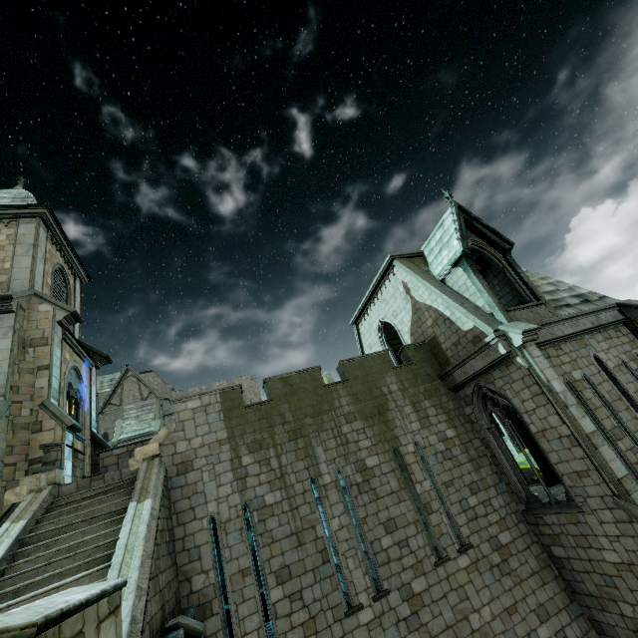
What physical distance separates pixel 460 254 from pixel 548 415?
640cm

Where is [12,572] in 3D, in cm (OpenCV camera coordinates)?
(-624, 516, 649)

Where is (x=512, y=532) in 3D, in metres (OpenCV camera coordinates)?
(6.74, 7.44, 11.09)

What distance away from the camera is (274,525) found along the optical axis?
9.69m

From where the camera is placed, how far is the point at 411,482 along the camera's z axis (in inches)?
444

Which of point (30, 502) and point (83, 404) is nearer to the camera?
point (30, 502)

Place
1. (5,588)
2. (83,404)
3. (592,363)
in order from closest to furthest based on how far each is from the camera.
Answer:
(5,588) → (592,363) → (83,404)

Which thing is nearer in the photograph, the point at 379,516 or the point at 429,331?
the point at 379,516

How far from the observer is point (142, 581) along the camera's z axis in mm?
5754

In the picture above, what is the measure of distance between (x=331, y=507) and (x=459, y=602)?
15.0 ft

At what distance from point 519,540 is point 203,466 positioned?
1101 cm

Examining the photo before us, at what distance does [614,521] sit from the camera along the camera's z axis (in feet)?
28.9

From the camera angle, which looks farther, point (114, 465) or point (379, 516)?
point (114, 465)

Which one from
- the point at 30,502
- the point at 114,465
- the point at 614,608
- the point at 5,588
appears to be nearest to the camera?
the point at 5,588

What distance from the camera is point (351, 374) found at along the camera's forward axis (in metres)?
13.0

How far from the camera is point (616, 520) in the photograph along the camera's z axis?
8.75m

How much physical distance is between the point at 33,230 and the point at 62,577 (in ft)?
49.3

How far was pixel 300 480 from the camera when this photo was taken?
1052 cm

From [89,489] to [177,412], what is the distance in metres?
2.99

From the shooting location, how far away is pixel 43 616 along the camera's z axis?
87.5 inches

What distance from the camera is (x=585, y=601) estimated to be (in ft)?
32.5

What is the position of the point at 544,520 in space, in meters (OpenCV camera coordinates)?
(7.60, 6.79, 10.73)

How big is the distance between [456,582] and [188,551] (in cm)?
811
